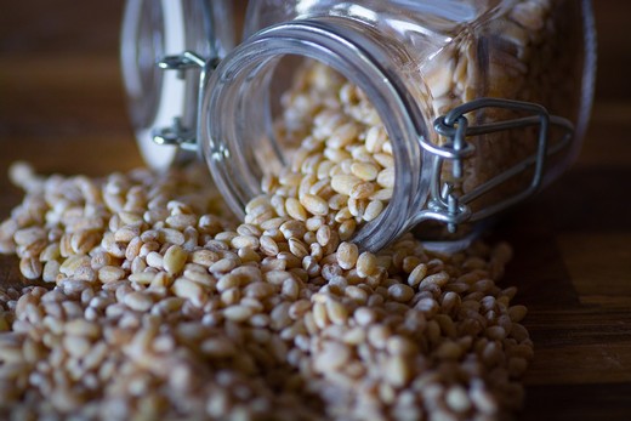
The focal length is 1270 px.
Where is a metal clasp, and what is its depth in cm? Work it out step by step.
Location: (464, 149)
Opposite edges: (415, 218), (547, 113)
Size in pixels = √((547 − 415)² + (218 − 113)²) = 169 px
True size ≈ 4.6 cm
Distance from the camera = focal length × true size / size in pixels = 1270 × 4.6 / 169 = 34.6 cm
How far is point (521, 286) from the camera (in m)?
0.379
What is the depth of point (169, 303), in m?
0.325
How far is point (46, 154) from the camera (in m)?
0.461
